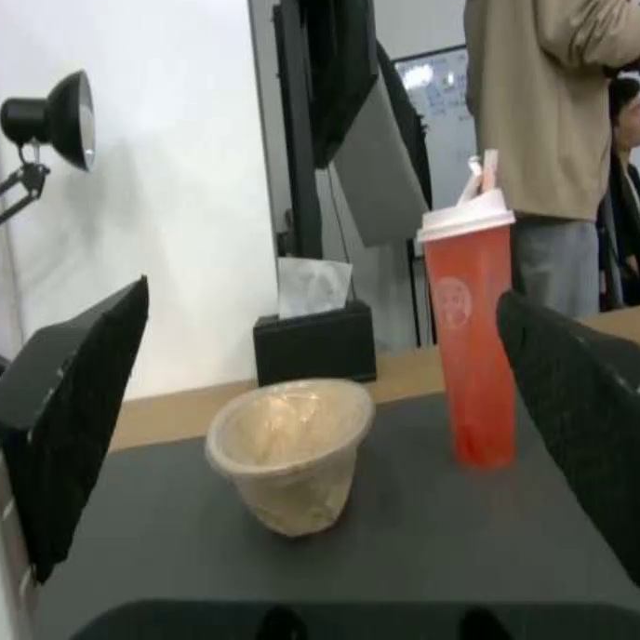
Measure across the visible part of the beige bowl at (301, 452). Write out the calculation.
Physical size ~ 13.3 cm
Opposite edges: (212, 424), (353, 469)
Size in the image = sqrt((353 - 212)**2 + (469 - 424)**2) = 148 px
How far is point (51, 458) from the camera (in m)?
0.082
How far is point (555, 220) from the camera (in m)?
1.219
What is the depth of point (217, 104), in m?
0.889
